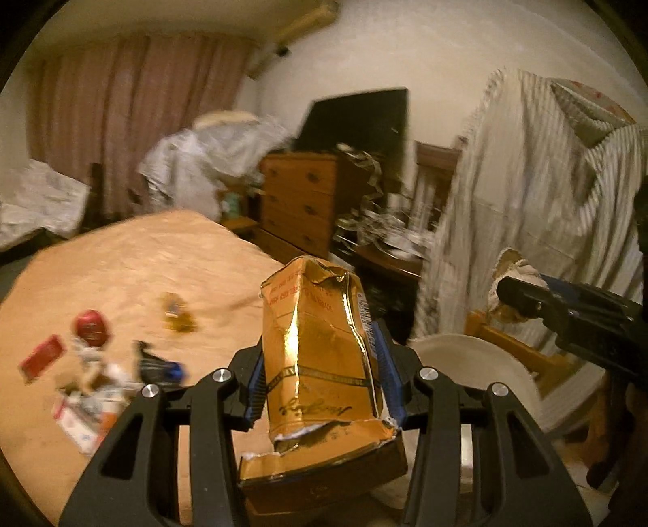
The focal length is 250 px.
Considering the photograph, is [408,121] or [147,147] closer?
[408,121]

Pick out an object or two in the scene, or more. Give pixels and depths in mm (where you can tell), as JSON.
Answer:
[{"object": "wooden chair", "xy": [519, 349], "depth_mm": 362}, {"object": "red round lid", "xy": [91, 327]}, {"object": "small gold wrapper", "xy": [178, 314], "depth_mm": 390}, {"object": "red box", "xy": [41, 359]}, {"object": "bed", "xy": [134, 260], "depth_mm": 645}, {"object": "crumpled gold foil packet", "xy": [320, 353], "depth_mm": 82}]

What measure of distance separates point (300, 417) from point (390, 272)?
93.5 cm

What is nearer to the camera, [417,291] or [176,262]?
[176,262]

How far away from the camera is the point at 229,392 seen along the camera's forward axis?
0.228 ft

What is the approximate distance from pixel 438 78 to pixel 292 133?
140.0cm

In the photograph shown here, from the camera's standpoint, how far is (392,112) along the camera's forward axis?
1.238 m

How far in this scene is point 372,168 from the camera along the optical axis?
1.249m

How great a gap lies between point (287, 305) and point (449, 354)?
0.396 meters

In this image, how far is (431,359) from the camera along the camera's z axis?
383 millimetres

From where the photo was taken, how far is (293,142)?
1735 millimetres

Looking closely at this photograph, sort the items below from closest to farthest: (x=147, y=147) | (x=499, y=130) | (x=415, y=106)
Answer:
(x=499, y=130)
(x=415, y=106)
(x=147, y=147)

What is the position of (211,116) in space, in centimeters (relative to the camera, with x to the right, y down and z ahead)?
(-119.3, -155.8, 200.8)

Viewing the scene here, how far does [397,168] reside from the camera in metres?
1.388

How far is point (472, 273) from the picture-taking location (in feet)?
2.276

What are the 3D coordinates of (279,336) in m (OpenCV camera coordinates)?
(-0.017, 0.025, 0.086)

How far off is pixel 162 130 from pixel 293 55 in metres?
1.529

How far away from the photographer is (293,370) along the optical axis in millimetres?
74
